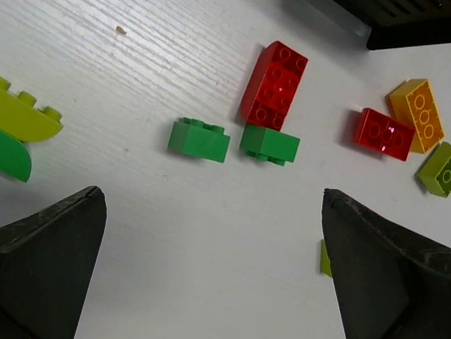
- If the gripper were directly over the green brick at pixel (199,139) but should be over the orange-yellow brick at pixel (411,103), which way should it shift to correct the error, right or left?
- Right
- Would a small pan to the right move the orange-yellow brick at pixel (411,103) closer to the edge of the picture?
- No
